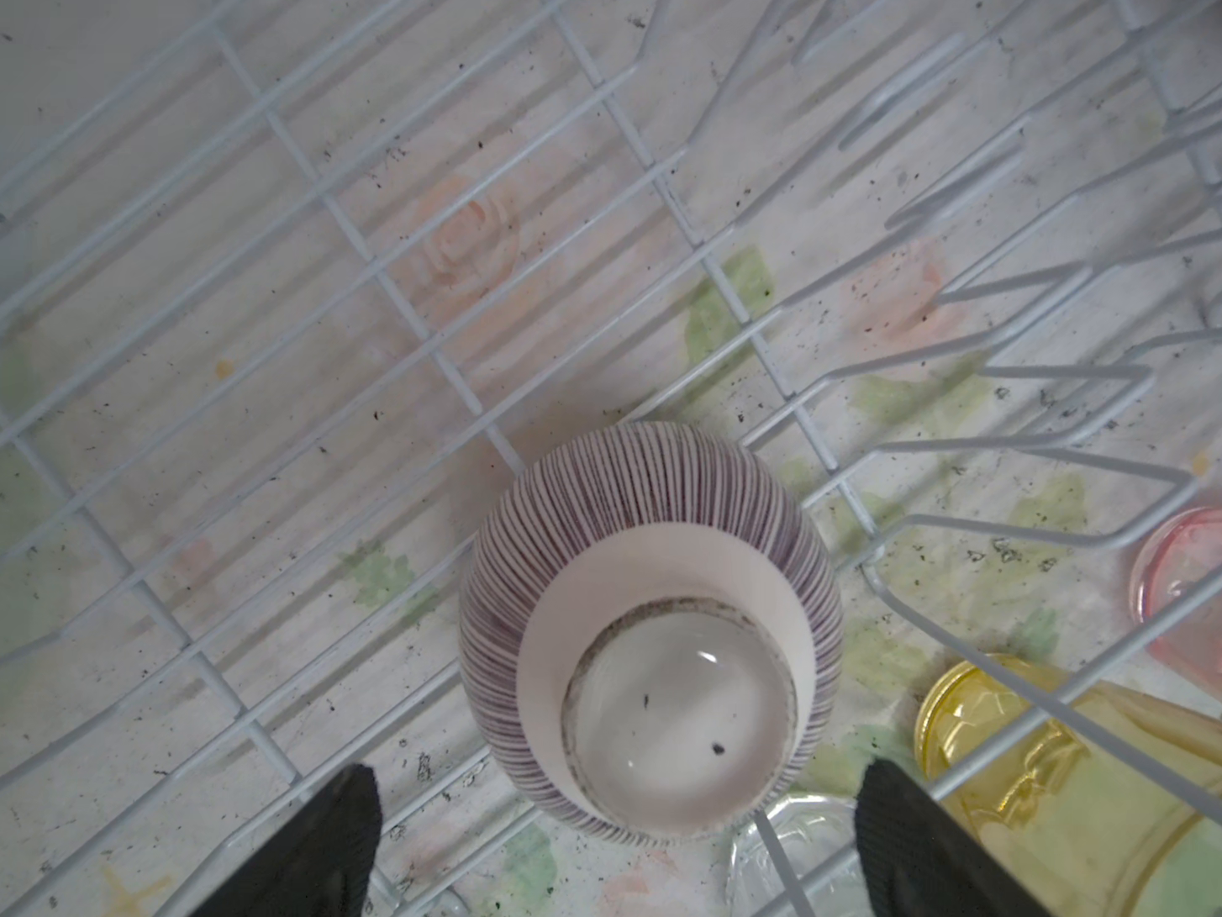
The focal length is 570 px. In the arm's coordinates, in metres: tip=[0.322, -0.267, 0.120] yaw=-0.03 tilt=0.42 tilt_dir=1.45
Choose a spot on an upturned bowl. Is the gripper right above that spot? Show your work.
Upturned bowl: at (651, 619)
Spot straight below the gripper: (612, 733)
Offset right in the image ≈ 0.007 m
Offset up in the image ≈ 0.023 m
Image right, in the arm's axes = (cos(yaw), sin(yaw)) = (cos(-0.03), sin(-0.03)) = (1.000, -0.030)
Image up, in the arm's axes = (-sin(yaw), cos(yaw)) = (0.030, 1.000)
Move = offset right · image right + offset up · image up = 0.007 · (1.000, -0.030) + 0.023 · (0.030, 1.000) = (0.008, 0.023) m
New position = tip + move = (0.322, -0.267) + (0.008, 0.023) = (0.330, -0.244) m
Length of the move = √(0.008² + 0.023²) = 0.024 m
Lined up (within 0.02 m)? 0.024 ≥ 0.02, so no
